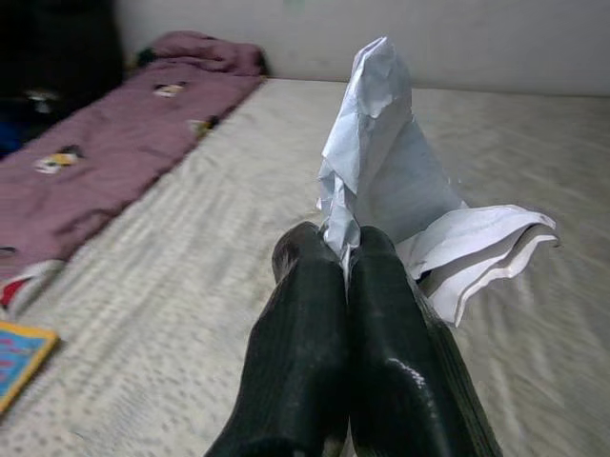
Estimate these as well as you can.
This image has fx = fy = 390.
**Question:** Please report the distance between the lens and the crumpled white paper near column 400, row 205.
**Answer:** About 13.1 cm from the camera.

**Question:** Please report the distance between the lens and the spot at pixel column 73, row 358.
**Answer:** About 51.5 cm from the camera.

**Question:** Please report the distance between the lens and the spot at pixel column 355, row 441.
**Answer:** About 6.7 cm from the camera.

**Question:** Please report the distance between the lens and the spot at pixel column 232, row 182.
**Answer:** About 84.6 cm from the camera.

**Question:** Please report the distance between the lens and the spot at pixel column 441, row 172.
**Answer:** About 13.5 cm from the camera.

**Question:** Please report the distance between the lens and the spot at pixel column 174, row 429.
**Answer:** About 43.9 cm from the camera.

